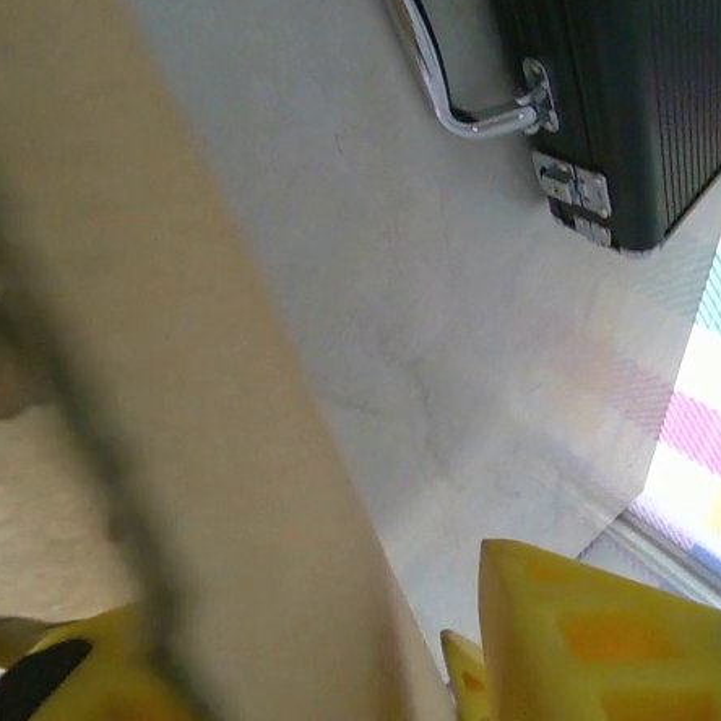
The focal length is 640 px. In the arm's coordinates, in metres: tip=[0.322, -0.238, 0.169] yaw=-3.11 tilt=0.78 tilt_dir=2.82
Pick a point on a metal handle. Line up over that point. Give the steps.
Metal handle: at (530, 112)
Spot straight below the gripper: (34, 210)
Error right in the picture ≈ 0.174 m
Error up in the picture ≈ -0.008 m, ignoring height (the point only appears above the landing spot because of the viewpoint)
Picture right, in the arm's axes = (cos(yaw), sin(yaw)) = (cos(-3.11), sin(-3.11)) = (-1.000, -0.032)
Picture up, in the arm's axes = (-sin(yaw), cos(yaw)) = (0.032, -1.000)
Move = error right * picture right + error up * picture up = 0.174 * (-1.000, -0.032) + (-0.008) * (0.032, -1.000) = (-0.174, 0.002) m
New position = tip + move = (0.322, -0.238) + (-0.174, 0.002) = (0.148, -0.236) m
Length of the move = sqrt((-0.174)^2 + 0.002^2) = 0.174 m
Already lined up (within 0.02 m)? 0.174 >= 0.02, so no
